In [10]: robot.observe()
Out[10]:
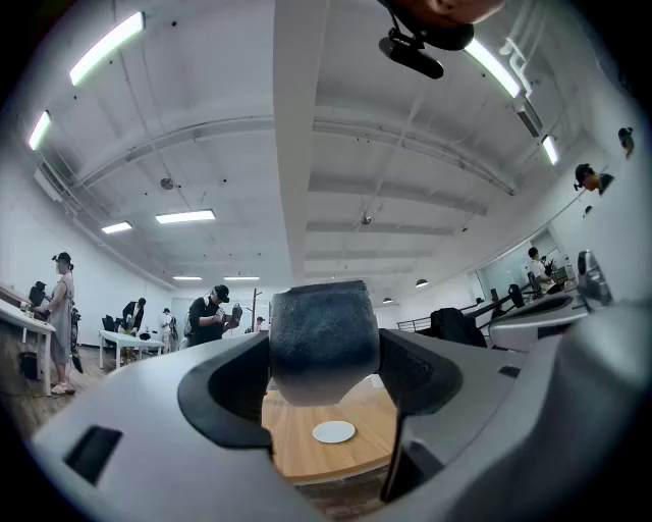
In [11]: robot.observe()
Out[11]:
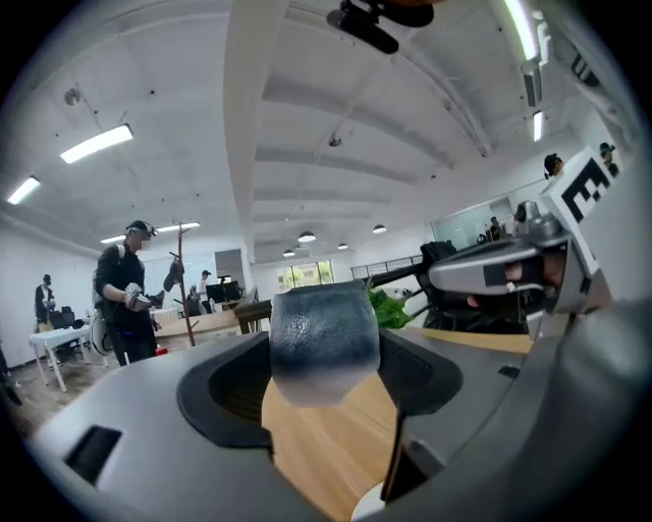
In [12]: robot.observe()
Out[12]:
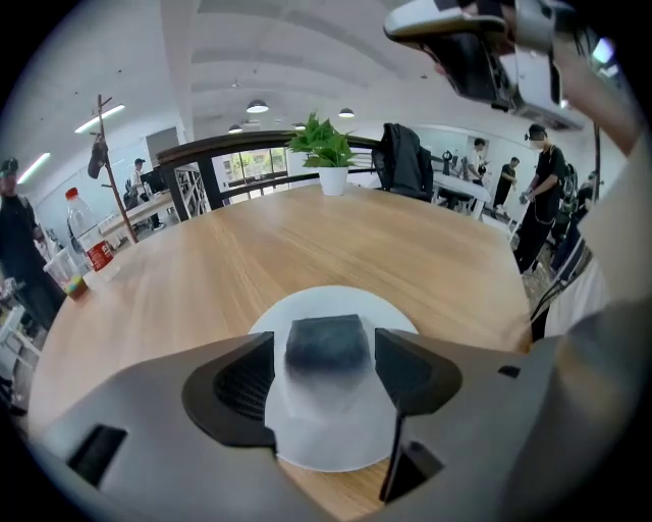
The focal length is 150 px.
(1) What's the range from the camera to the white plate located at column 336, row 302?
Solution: 15 centimeters
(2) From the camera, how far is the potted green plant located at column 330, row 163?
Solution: 47 centimeters
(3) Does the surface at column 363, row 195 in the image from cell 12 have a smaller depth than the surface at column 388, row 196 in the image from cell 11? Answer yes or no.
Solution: yes
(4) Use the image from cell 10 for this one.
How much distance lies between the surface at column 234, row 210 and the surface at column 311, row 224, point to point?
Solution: 196 centimeters
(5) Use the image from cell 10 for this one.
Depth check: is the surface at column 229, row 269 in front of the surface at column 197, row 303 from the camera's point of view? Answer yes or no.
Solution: no
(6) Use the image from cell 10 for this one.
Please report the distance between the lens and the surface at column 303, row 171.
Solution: 101 centimeters
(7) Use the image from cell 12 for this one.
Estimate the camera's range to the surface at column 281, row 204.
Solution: 47 centimeters
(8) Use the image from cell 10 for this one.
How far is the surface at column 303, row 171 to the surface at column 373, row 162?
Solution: 210 centimeters
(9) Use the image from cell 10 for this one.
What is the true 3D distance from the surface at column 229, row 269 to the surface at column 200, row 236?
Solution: 244 centimeters
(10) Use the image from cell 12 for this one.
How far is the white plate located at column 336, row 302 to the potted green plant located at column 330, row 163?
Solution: 48 centimeters
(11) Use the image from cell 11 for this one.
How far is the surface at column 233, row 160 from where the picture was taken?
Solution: 108 centimeters
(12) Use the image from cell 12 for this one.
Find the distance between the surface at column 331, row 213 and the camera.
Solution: 38 centimeters
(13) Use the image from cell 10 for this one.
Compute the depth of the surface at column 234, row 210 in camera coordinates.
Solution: 321 centimeters
